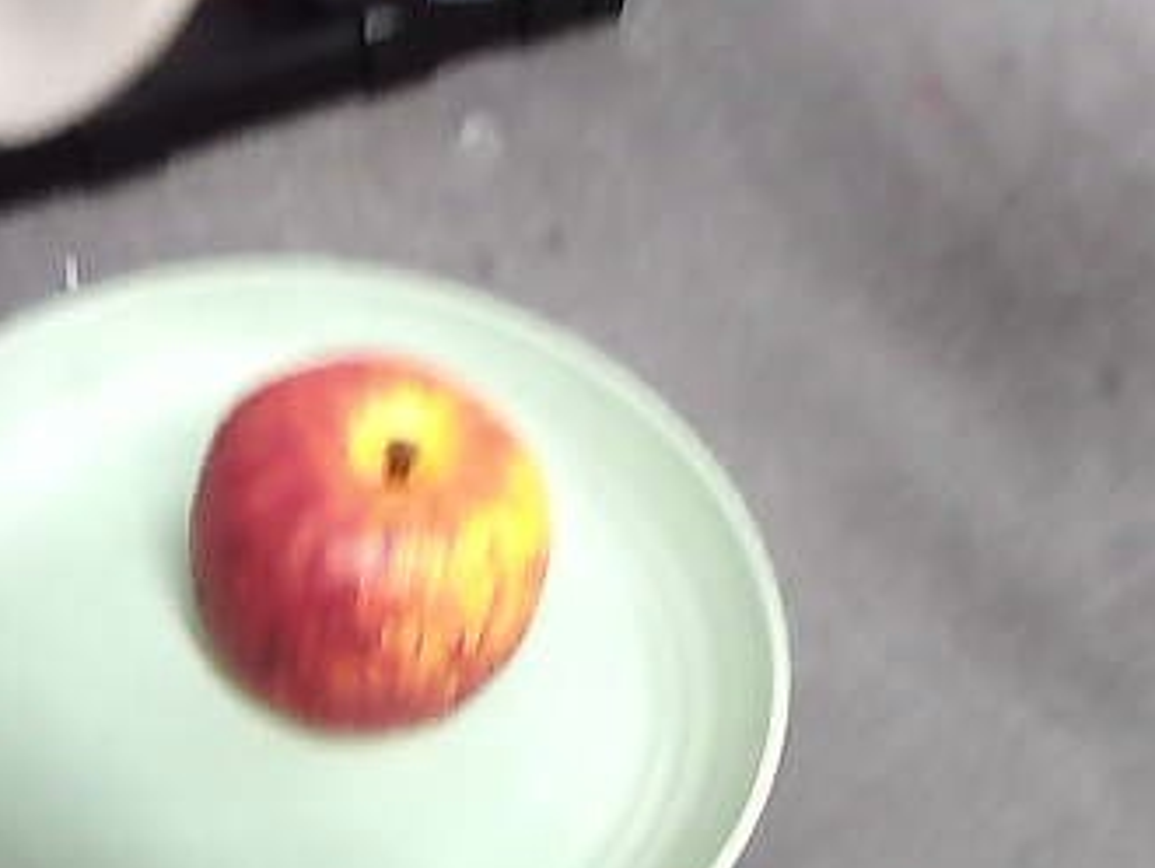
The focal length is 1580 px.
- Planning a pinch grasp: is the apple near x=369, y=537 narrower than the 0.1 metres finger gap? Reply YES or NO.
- YES.
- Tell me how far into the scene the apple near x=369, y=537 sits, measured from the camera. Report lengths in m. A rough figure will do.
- That's 0.30 metres.
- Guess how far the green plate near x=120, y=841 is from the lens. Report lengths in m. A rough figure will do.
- I'd estimate 0.32 metres.
